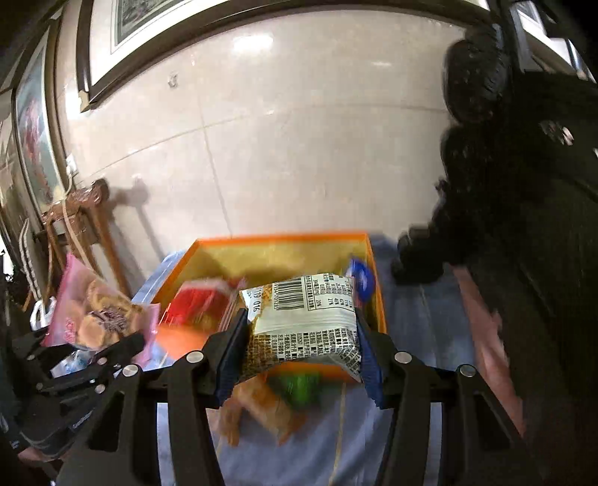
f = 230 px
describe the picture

Black gripper fingers hold up a packet in an indoor room, with a cloth-covered surface and a shiny pale wall behind it.

Range to the white barcode-printed snack pack at (303, 322)?

Approximately 4 in.

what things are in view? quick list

There's a printed snack pack, an orange box, a pink see-through pack, a blue-grey cloth, a wooden chair, framed pictures and black grippers.

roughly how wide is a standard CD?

A standard CD is about 12 cm across.

Out of the tablecloth at (419, 318) and the orange box at (187, 337), which one is the farther away?

The tablecloth.

Do you think the point at (363, 280) or the red packet at (198, 303) is closer to the camera?

The red packet.

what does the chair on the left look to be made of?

Brown wood

In terms of distance to the camera, which is greater: the green packet at (299, 385) or the spot at pixel (161, 138)?

The spot at pixel (161, 138).

